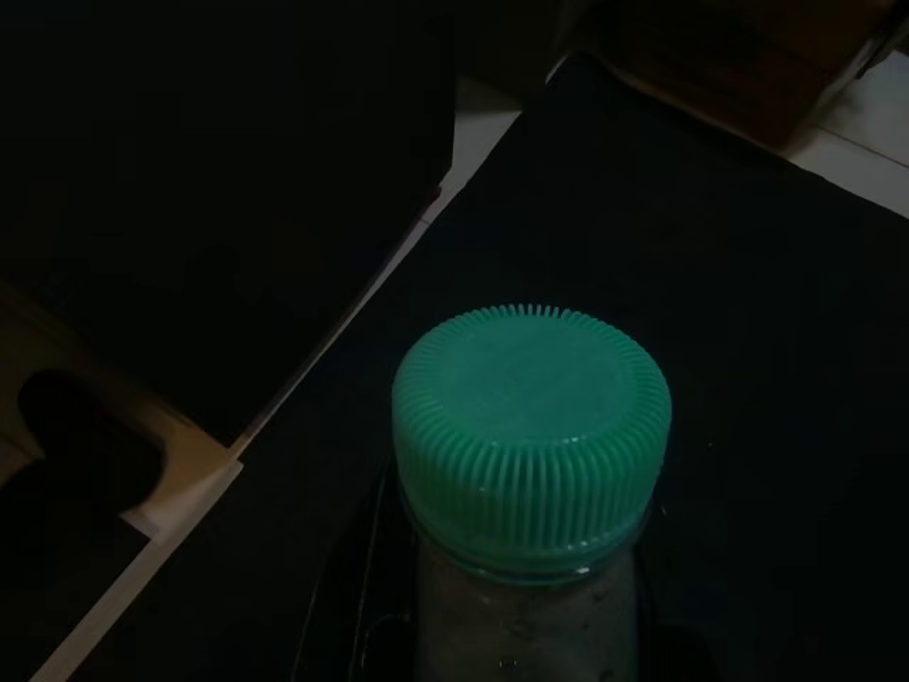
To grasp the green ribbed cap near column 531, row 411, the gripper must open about 3 centimetres.
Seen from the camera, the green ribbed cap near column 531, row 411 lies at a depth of 7 centimetres.
